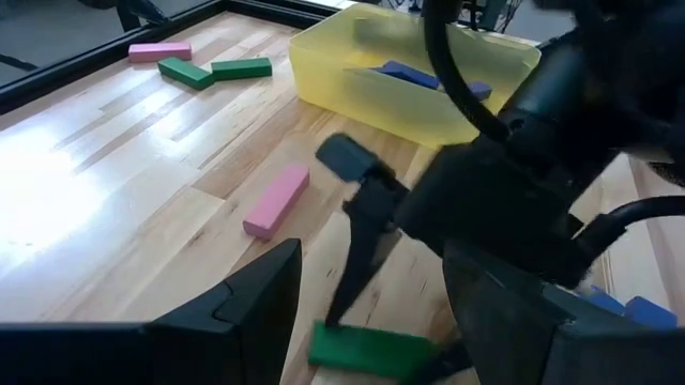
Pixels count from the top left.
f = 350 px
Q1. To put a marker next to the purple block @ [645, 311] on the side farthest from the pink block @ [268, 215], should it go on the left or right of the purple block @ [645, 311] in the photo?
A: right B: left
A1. A

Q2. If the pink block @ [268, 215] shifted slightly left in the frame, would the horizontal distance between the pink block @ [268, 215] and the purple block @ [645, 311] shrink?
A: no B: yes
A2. A

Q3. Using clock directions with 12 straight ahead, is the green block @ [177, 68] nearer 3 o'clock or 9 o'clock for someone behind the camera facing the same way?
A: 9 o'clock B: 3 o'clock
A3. A

